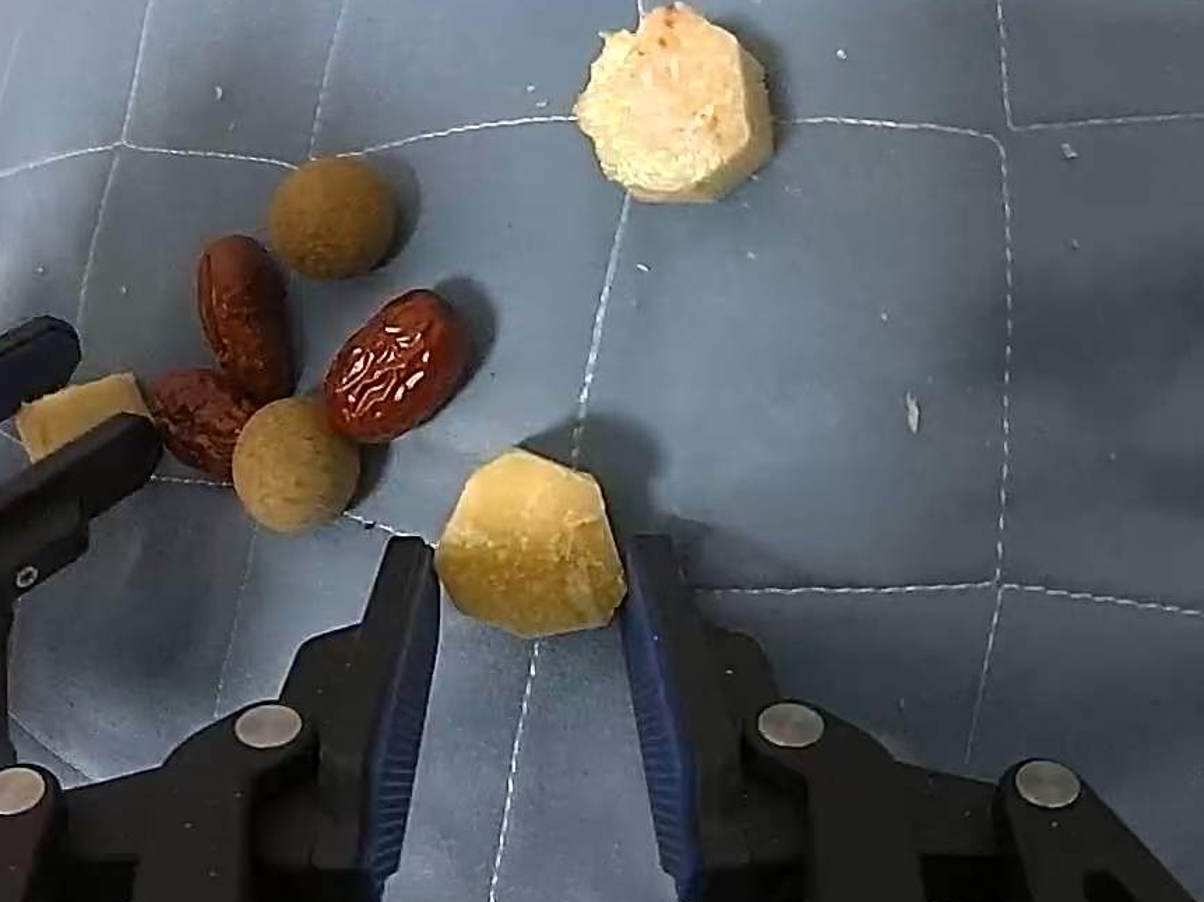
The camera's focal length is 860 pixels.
[request] What's the range from the camera to the brown fruit @ x=401, y=365?
[reply] 5.3 inches
[request] How wide does the hand have to open to take the brown fruit @ x=401, y=365?
[reply] 0.7 inches
[request] How long is the brown fruit @ x=401, y=365 please?
[reply] 1.1 inches
